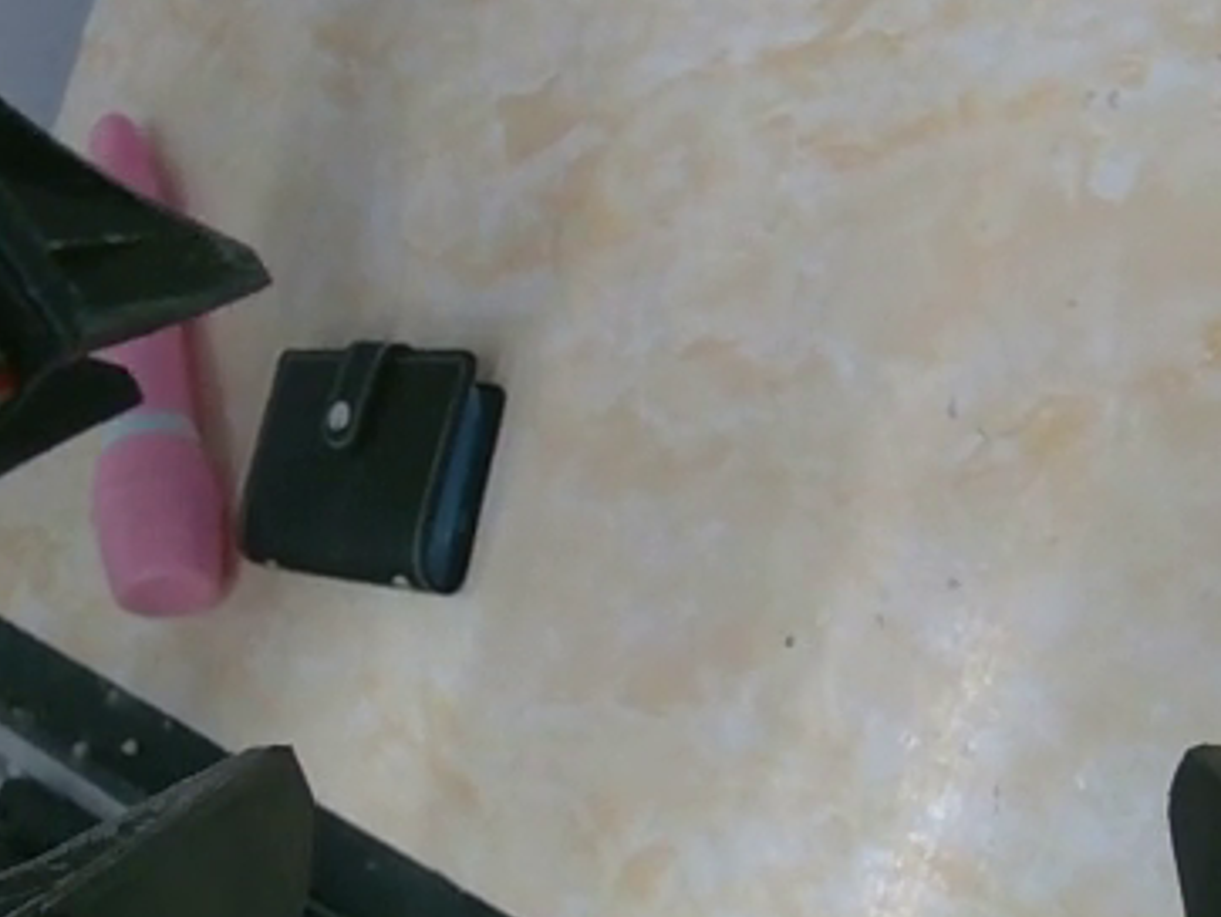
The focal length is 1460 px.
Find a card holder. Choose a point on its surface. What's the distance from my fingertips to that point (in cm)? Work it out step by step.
Where the fingertips would meet: at (737, 775), depth ≈ 14.9 cm
Card holder: at (382, 412), depth ≈ 48.5 cm
Forward = object depth − fingertip depth = 48.5 − 14.9 = 33.6 cm
Right of the fingertips ≈ -12.7 cm
Down from the fingertips ≈ -7.4 cm
Distance = √(forward² + right² + down²) = √(33.6² + (-12.7)² + (-7.4)²) = 36.7 cm
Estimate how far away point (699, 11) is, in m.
0.46
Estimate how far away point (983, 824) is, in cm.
35.7
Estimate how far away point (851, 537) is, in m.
0.39
